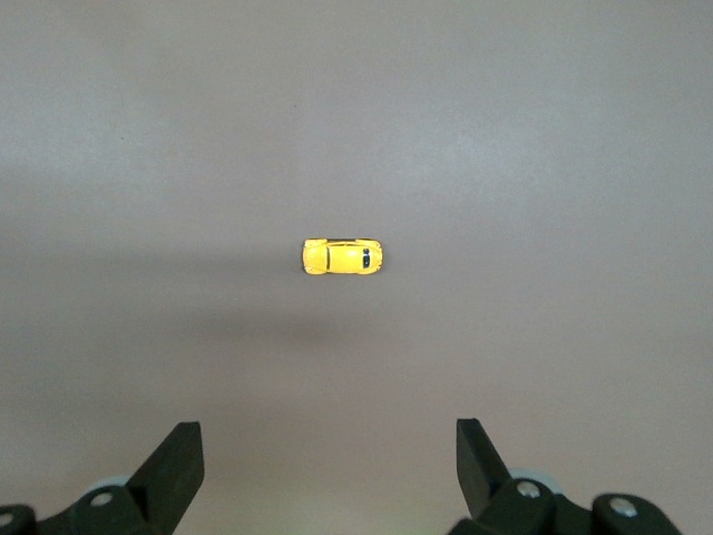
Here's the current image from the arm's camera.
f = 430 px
Query: Before I do anything, I need to know how wide the yellow beetle car is. Roughly is fine. Use a full sentence.
Result: The real-world width of the yellow beetle car is close to 0.05m.
